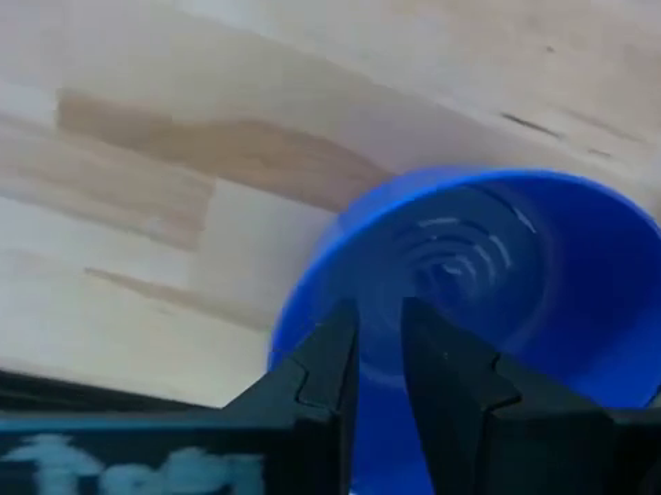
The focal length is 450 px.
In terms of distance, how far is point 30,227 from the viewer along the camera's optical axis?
14.6cm

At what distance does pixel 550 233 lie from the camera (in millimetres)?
142

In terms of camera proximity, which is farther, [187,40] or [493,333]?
[493,333]

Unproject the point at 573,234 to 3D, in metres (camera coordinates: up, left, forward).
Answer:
(0.004, -0.075, 0.135)

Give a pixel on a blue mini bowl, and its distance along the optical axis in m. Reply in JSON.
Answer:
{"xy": [514, 289], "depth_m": 0.155}

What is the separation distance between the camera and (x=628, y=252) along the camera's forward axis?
4.80 inches

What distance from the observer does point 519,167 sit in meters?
0.145

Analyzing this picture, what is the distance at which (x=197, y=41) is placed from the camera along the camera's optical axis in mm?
123

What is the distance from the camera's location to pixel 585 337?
0.472 ft

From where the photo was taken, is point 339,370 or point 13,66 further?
point 13,66

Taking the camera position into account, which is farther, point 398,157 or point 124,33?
point 398,157

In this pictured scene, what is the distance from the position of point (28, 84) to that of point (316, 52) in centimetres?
8.0

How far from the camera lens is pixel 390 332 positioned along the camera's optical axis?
16.1cm

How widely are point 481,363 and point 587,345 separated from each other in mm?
95

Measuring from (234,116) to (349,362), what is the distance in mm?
88

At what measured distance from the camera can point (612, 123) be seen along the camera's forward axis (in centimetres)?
14.0

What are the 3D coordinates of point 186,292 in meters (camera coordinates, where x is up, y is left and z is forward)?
(-0.016, 0.051, 0.161)

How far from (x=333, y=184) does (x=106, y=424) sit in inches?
4.61
